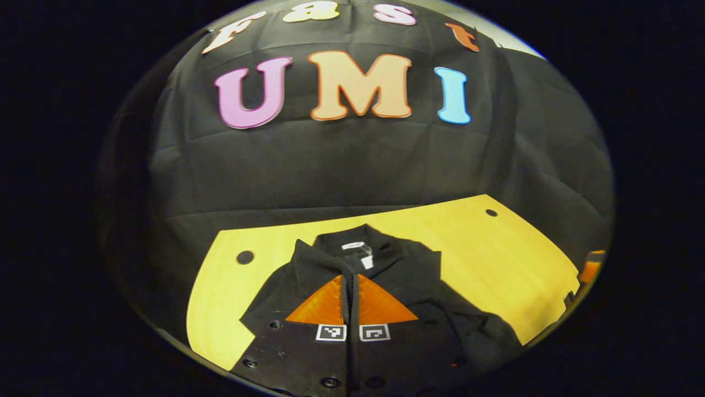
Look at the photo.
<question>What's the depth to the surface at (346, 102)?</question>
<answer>Approximately 46.7 centimeters.</answer>
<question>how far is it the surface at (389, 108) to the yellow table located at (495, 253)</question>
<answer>Approximately 59.4 centimeters.</answer>
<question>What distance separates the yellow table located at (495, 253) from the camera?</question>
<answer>Approximately 32.8 centimeters.</answer>
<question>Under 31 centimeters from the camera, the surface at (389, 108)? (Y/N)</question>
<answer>N.</answer>
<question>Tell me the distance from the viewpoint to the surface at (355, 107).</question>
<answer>Approximately 48.1 centimeters.</answer>
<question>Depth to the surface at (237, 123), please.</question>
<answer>Approximately 44.3 centimeters.</answer>
